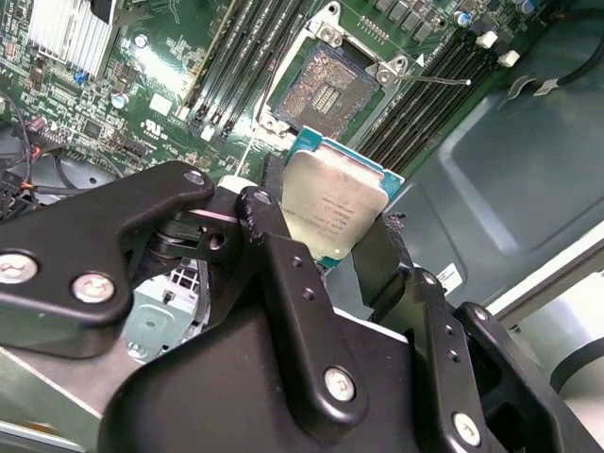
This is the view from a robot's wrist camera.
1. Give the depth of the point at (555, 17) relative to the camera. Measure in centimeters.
About 22.7 cm.
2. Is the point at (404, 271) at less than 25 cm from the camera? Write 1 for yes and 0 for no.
1
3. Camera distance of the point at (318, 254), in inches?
6.3 in.
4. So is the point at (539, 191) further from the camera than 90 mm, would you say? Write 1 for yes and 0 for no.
1
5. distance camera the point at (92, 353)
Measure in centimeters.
Approximately 5.9 cm.
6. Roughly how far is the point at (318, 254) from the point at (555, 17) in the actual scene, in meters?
It's about 0.215 m.
